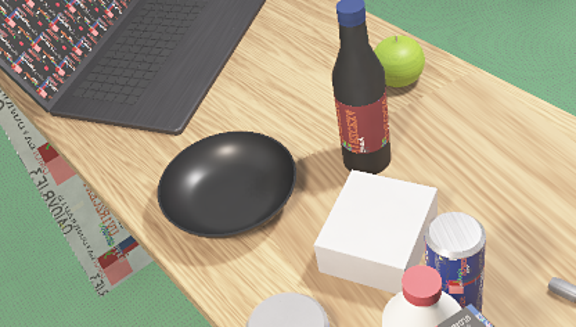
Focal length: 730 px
Along the camera's viewing axis, the point at (9, 236) is 82.6in out.
The distance between the camera and the bottle at (360, 93) comes out to 32.2in.
Depth-wise, of the point at (27, 45) and the plug at (571, 293), the nearer is the plug at (571, 293).
The estimated distance from the plug at (571, 293) to the box at (375, 230) is 7.8in.
The segment joining the laptop at (99, 27) and the bottle at (360, 93) has a length of 21.9in.
In camera coordinates, the laptop at (99, 27) has a depth of 46.7in.
The box at (375, 230) has a depth from the camera of 31.1in.
